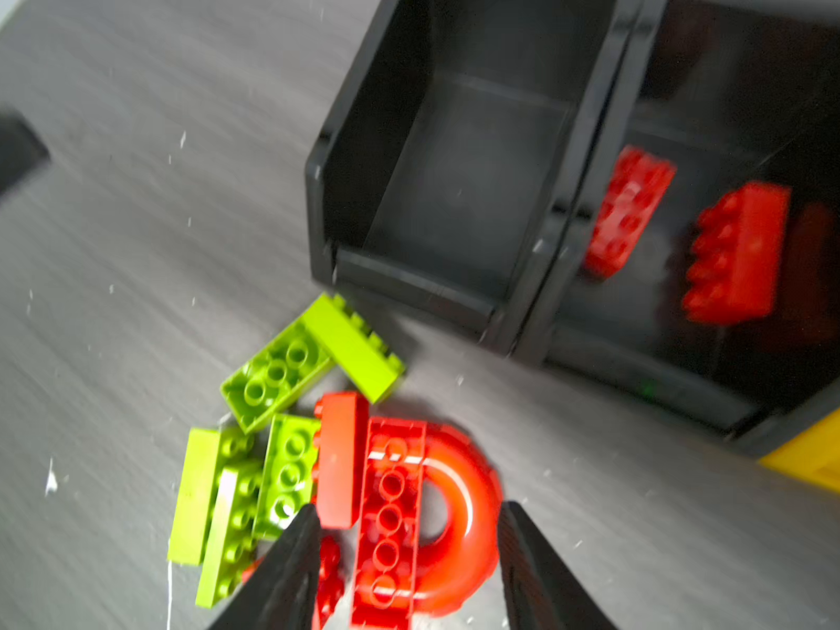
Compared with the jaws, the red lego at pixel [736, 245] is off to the right.
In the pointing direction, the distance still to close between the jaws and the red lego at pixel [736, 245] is 0.11 metres.
